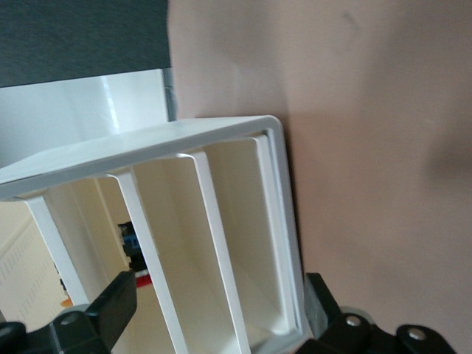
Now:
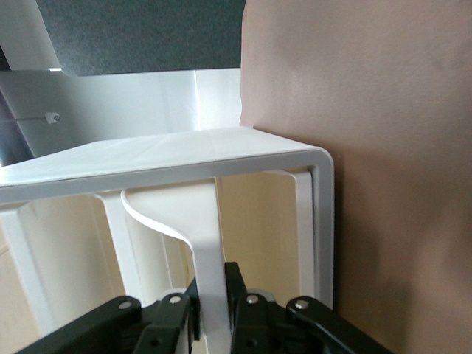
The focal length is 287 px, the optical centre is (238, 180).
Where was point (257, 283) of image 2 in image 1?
[230, 243]
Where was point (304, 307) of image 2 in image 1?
on the gripper
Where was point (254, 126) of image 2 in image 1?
[197, 116]
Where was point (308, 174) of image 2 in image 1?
[264, 136]
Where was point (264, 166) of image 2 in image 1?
[236, 132]
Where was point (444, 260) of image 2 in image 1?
[359, 161]
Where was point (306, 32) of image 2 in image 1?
[242, 33]
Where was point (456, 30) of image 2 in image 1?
[344, 31]
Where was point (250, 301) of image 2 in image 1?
on the gripper
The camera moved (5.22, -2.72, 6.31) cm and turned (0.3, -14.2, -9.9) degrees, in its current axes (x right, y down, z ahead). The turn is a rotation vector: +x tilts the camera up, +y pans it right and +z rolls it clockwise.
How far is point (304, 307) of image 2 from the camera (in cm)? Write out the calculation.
Same point in image 1: it moves with the camera, so can't triangulate
Depth ≈ 11.1 cm
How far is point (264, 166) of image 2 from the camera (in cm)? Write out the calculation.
Same point in image 1: (236, 132)
Lens distortion: small
With the camera's turn undone = (236, 132) rotated by (-0.3, 14.2, 9.9) degrees = (317, 139)
Parallax in x = 317 - 264 = 53 px
Pixels from centre = 317 - 238 = 79 px
Depth = (focal length × move right - pixels from centre × move ahead) / parallax = (287 × 5.22 - 79 × 6.31) / 53 = (1498.14 - 498.49) / 53 = 999.65 / 53 = 18.9 cm
